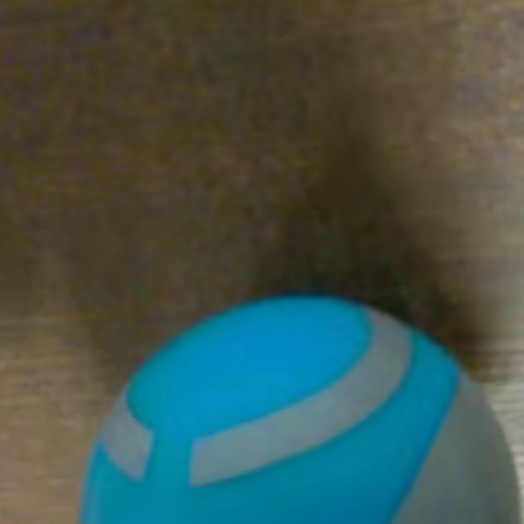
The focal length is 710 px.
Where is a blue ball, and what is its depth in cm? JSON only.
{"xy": [302, 518], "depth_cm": 7.2}
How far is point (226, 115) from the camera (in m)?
0.119
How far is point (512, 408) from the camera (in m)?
0.124
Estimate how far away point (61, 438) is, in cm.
13.8
